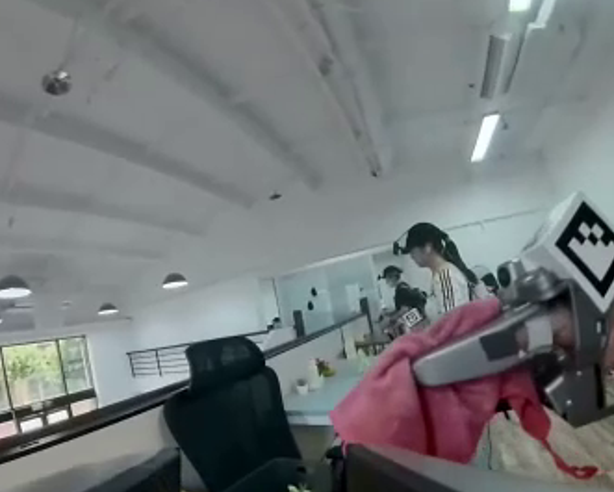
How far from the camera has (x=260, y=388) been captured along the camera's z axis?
1.01 meters

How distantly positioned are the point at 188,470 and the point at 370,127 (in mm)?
4053

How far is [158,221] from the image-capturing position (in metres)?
5.03

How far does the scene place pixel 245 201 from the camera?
5.70m

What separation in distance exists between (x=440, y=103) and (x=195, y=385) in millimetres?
4234

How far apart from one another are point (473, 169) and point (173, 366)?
703.8 cm

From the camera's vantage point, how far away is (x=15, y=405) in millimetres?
3058

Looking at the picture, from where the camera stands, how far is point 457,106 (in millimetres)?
3618

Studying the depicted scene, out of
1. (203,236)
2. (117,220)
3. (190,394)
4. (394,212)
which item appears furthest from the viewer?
(203,236)

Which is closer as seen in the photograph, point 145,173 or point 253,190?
point 145,173

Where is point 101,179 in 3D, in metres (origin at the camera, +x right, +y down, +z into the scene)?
(-2.871, -1.105, 3.454)

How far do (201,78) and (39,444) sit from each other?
3.23 meters

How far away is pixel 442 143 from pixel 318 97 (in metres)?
2.46

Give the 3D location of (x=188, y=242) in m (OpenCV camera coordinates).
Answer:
(-2.688, -0.160, 6.101)

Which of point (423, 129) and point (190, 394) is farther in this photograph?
point (423, 129)

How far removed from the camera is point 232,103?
3.16m

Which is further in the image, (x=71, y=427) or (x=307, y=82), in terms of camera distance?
(x=307, y=82)

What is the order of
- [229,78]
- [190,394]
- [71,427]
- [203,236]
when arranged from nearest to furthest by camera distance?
[71,427]
[190,394]
[229,78]
[203,236]

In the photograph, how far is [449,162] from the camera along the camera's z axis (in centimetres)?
508.9

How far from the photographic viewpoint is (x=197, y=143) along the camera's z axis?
3758 mm

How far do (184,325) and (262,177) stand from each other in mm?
3532

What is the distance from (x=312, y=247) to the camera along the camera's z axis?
18.605 feet

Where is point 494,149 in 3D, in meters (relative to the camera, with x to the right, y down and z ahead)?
(3.151, -1.745, 4.460)
